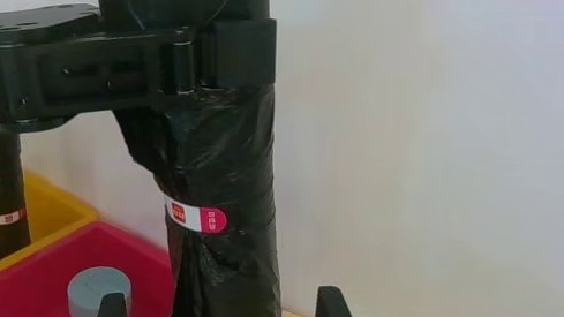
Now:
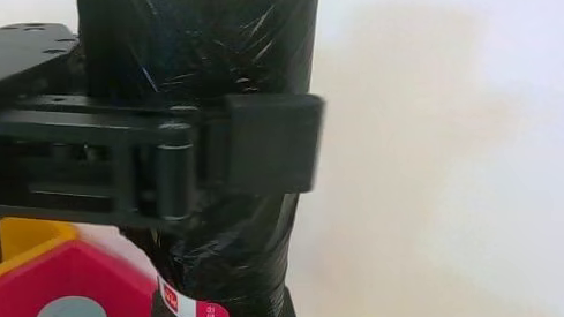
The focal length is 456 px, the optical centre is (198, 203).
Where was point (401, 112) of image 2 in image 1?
[374, 74]
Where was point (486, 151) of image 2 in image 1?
[448, 101]
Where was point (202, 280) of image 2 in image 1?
[202, 187]
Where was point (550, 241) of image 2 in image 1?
[509, 175]
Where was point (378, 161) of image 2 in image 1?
[359, 120]
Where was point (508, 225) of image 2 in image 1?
[472, 165]
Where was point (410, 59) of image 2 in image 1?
[377, 27]
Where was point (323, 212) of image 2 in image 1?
[315, 171]
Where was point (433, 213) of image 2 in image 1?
[409, 161]
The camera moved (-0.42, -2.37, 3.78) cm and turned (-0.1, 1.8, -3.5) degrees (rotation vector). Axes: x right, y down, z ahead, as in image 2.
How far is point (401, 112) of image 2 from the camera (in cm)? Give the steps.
In image 1: (374, 74)
Lens distortion: small
Without the rotation = (374, 74) rotated by (0.1, -1.8, 3.5) degrees = (365, 85)
Parallax in x = 365 - 401 = -36 px
Pixels from centre = 365 - 198 = 167 px
Depth = (focal length · move right - pixels from centre · move ahead) / parallax = (456 · (-0.42) - 167 · 3.78) / (-36) = (-191.52 - 631.26) / (-36) = -822.78 / (-36) = 22.9 cm
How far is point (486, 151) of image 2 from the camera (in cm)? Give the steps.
In image 1: (448, 101)
Lens distortion: small
Without the rotation = (448, 101) rotated by (0.1, -1.8, 3.5) degrees = (435, 117)
Parallax in x = 435 - 486 = -51 px
Pixels from centre = 435 - 198 = 237 px
Depth = (focal length · move right - pixels from centre · move ahead) / parallax = (456 · (-0.42) - 237 · 3.78) / (-51) = (-191.52 - 895.86) / (-51) = -1087.38 / (-51) = 21.3 cm
